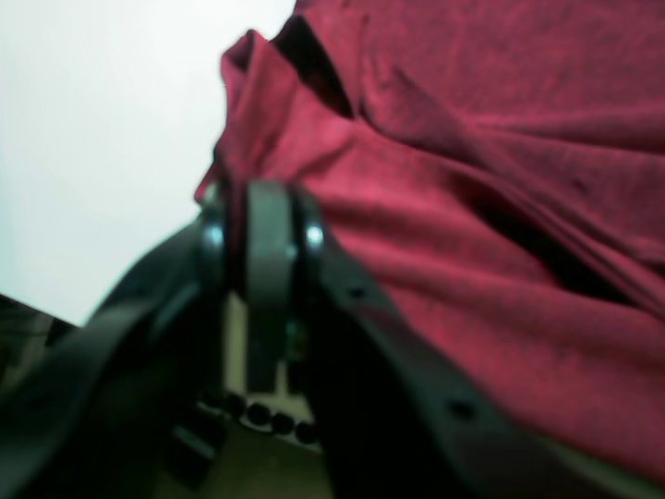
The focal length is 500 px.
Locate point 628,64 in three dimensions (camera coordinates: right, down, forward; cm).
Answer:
(10.4, -6.6, 19.8)

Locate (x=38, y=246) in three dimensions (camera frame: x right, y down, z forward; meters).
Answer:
(-0.124, -0.001, 0.194)

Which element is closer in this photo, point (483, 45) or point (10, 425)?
point (10, 425)

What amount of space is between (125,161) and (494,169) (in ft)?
0.466

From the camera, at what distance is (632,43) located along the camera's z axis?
199 mm

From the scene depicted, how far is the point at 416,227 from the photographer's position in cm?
18.2

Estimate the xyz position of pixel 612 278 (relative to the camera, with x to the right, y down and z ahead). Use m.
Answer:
(0.092, 0.010, 0.185)

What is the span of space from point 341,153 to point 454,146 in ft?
0.132

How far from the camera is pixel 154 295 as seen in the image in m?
0.081

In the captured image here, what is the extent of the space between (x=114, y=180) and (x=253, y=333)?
0.427ft

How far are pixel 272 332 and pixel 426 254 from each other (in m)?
0.095

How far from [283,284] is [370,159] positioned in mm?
103

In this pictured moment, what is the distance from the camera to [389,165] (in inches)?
7.47

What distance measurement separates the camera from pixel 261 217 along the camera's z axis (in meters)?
0.101

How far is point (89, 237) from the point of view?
0.194 meters

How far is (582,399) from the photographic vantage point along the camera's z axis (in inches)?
7.14

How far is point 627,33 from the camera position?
7.84 inches

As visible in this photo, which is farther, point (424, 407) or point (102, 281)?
point (102, 281)

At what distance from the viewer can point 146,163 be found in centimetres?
19.7

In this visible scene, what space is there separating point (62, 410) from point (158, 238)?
145 mm

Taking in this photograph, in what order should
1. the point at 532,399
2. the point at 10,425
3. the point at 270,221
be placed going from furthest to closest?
the point at 532,399 > the point at 270,221 > the point at 10,425

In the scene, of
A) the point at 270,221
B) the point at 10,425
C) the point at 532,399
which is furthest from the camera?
the point at 532,399

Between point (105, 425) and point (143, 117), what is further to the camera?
point (143, 117)
